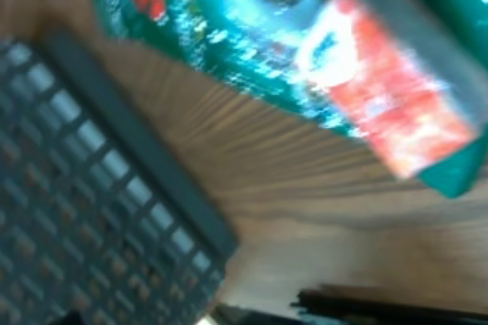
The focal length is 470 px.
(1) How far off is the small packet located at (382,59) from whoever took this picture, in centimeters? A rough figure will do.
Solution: Around 17cm
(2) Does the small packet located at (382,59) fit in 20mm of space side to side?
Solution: No
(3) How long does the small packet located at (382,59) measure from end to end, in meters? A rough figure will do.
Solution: Around 0.07m
